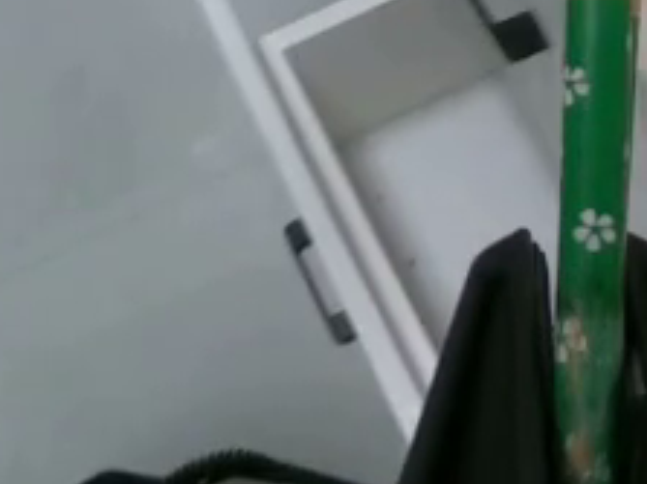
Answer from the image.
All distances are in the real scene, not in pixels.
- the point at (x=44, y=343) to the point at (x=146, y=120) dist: 13 in
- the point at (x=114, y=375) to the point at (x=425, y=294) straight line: 23 in
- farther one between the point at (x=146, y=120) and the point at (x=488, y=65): The point at (x=146, y=120)
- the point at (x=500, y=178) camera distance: 31 in
